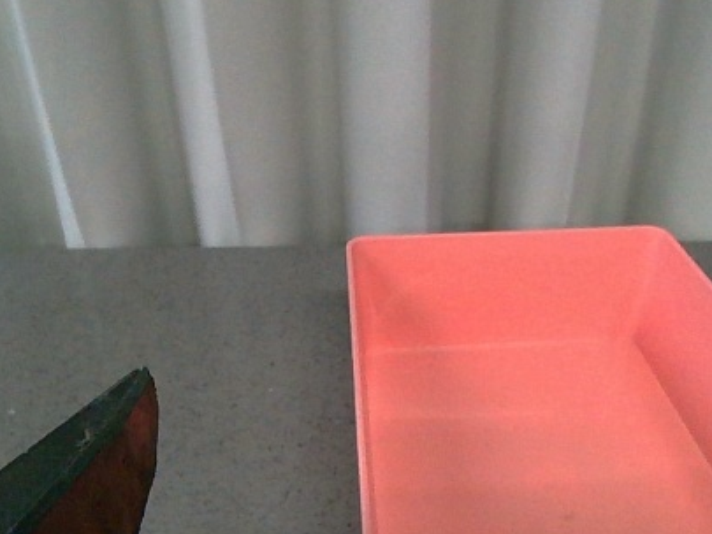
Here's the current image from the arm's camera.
**Question:** What is the distance between the camera and the surface at (660, 93)?
a) 0.66 m
b) 0.30 m
**Answer:** a) 0.66 m

**Question:** depth from camera for the surface at (18, 111)
a) 0.67 m
b) 1.34 m
c) 0.94 m
**Answer:** a) 0.67 m

**Question:** Let me know the depth of the surface at (554, 432).
a) 0.93 m
b) 0.48 m
**Answer:** b) 0.48 m

